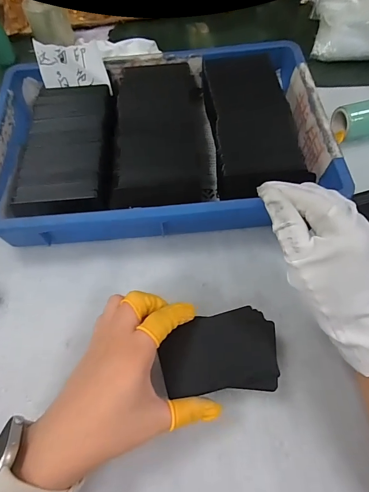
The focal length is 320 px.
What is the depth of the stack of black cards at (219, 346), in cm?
25.9
